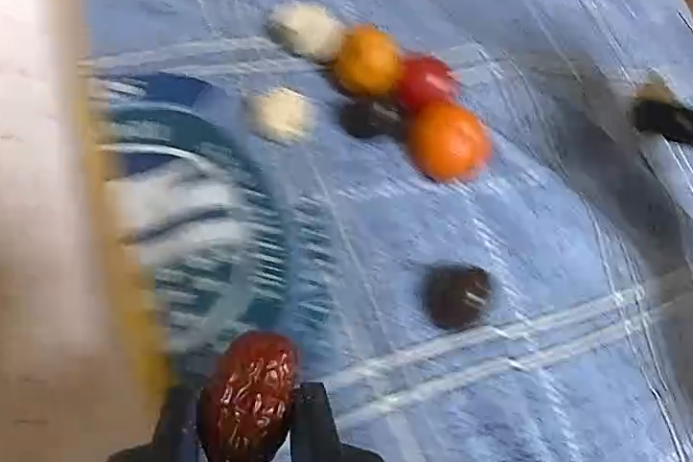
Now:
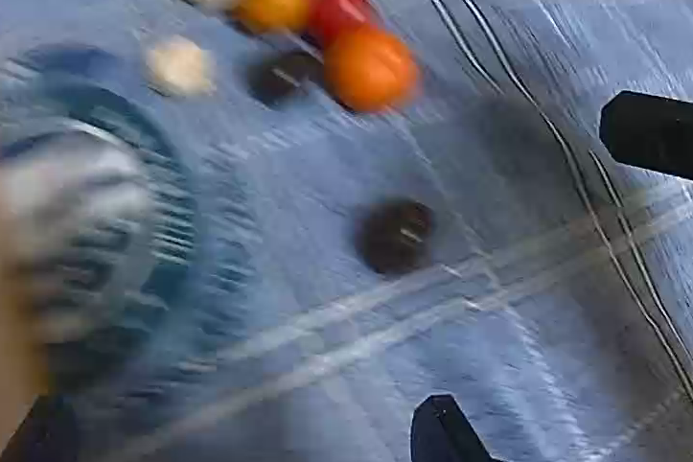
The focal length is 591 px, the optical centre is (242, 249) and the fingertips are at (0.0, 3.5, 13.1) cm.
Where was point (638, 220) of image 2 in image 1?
[653, 303]
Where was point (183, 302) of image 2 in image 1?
[274, 335]
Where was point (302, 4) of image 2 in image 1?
[392, 70]
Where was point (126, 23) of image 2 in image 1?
[229, 61]
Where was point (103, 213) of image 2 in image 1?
[207, 243]
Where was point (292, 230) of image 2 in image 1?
[370, 280]
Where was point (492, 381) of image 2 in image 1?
[525, 432]
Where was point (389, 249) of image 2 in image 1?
[450, 307]
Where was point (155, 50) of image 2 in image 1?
[257, 93]
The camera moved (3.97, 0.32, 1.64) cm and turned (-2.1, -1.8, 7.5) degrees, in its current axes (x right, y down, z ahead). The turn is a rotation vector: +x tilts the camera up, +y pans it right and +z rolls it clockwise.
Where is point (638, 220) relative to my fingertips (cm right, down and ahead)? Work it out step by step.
In image 1: (653, 303)
Lens distortion: too large to triangulate
Depth by eye ≈ 23.5 cm
Right of the camera ≈ 18.9 cm
Down from the camera ≈ -1.4 cm
Offset = (right, down, depth) - fingertips = (18.9, -1.4, 23.5) - (0.0, 3.5, 13.1) = (18.9, -4.9, 10.4) cm
Between the fingers? no
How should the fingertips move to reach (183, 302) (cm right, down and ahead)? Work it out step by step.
In image 1: (274, 335)
Lens distortion: small
With the camera's turn undone = (274, 335) rotated by (2.1, 1.8, -7.5) degrees = (302, 307)
Shift in x = 302 - 183 = 119 px
Pixels from centre = 302 - 242 = 60 px
Depth = (focal length × move right - pixels from centre × move ahead) / shift = (591 × 3.97 - 60 × 1.64) / 119 = (2346.27 - 98.4) / 119 = 2247.87 / 119 = 18.9 cm
Right of the camera = (x - centre x) × depth / focal length = (183 - 242) × 18.9 / 591 = -1.9 cm
Down from the camera = (y - centre y) × depth / focal length = (302 - 249) × 18.9 / 591 = 1.7 cm
Offset = (right, down, depth) - fingertips = (-1.9, 1.7, 18.9) - (0.0, 3.5, 13.1) = (-1.9, -1.8, 5.8) cm
Between the fingers? no
